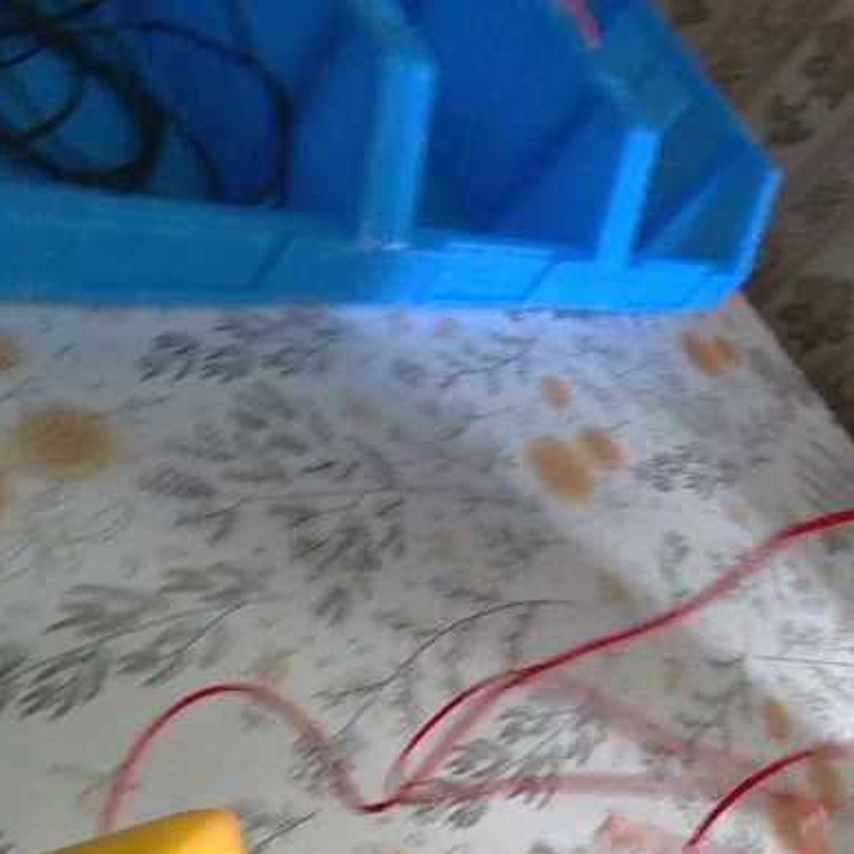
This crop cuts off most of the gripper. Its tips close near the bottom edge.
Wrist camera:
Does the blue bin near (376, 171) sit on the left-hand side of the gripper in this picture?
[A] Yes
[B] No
A
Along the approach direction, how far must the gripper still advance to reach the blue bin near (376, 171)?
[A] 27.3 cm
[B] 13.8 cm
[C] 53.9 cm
A
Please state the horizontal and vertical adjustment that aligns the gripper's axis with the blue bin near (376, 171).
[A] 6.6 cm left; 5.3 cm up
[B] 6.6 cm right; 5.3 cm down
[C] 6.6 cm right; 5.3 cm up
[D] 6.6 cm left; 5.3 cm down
A
